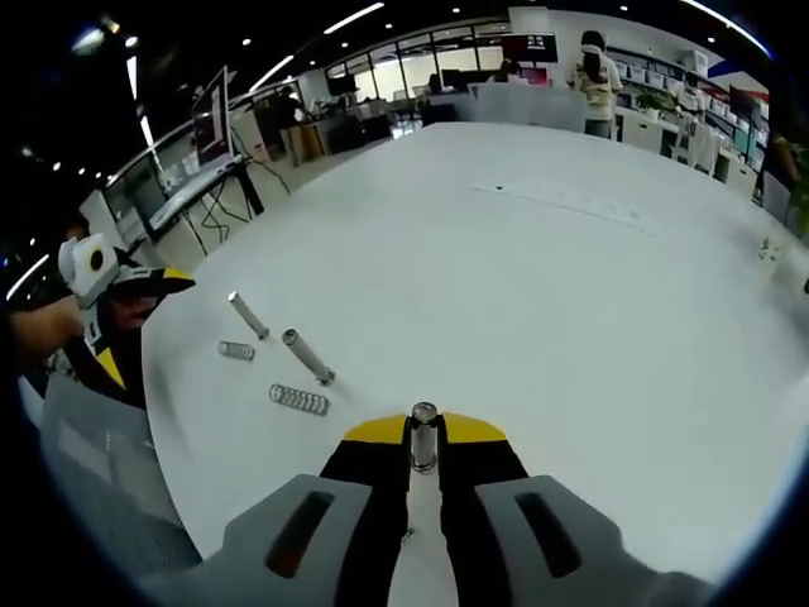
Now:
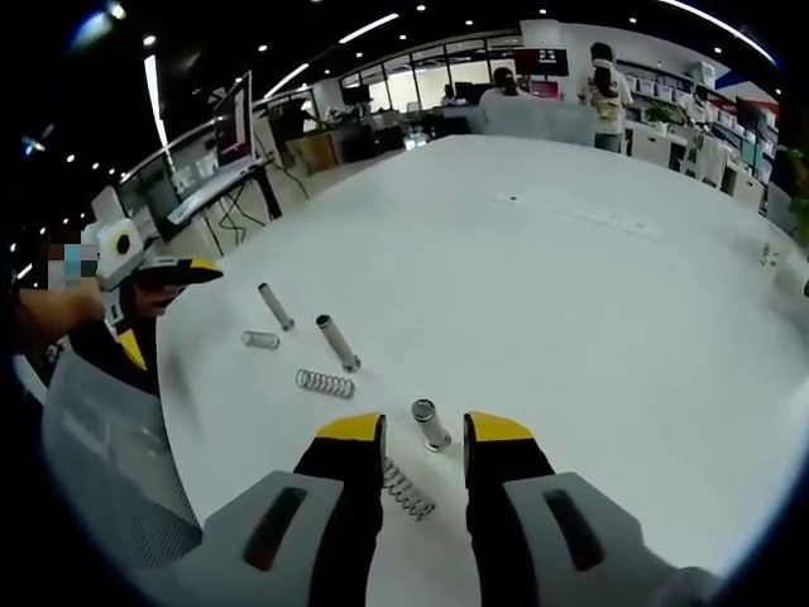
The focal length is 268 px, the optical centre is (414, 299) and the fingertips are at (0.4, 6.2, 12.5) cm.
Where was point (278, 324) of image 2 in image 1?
[254, 333]
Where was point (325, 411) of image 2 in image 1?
[303, 427]
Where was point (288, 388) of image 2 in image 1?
[264, 403]
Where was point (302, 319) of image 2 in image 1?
[278, 327]
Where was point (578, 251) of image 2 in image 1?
[571, 244]
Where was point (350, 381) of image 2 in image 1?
[324, 396]
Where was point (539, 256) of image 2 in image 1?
[530, 251]
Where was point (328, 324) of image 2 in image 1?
[294, 339]
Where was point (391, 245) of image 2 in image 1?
[373, 243]
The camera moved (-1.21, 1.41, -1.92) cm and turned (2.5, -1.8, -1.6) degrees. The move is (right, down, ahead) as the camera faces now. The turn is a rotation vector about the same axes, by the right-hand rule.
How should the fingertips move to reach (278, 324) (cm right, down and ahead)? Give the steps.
In image 1: (254, 333)
Lens distortion: too large to triangulate
Estimated depth: about 27.6 cm
Right of the camera: about -15.5 cm
Down from the camera: about 2.9 cm
Offset = (right, down, depth) - fingertips = (-15.5, 2.9, 27.6) - (0.4, 6.2, 12.5) = (-15.9, -3.3, 15.1) cm
Between the fingers? no
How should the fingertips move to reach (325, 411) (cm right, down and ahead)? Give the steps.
In image 1: (303, 427)
Lens distortion: too large to triangulate
Estimated depth: about 18.7 cm
Right of the camera: about -6.9 cm
Down from the camera: about 8.7 cm
Offset = (right, down, depth) - fingertips = (-6.9, 8.7, 18.7) - (0.4, 6.2, 12.5) = (-7.3, 2.5, 6.2) cm
Between the fingers? no
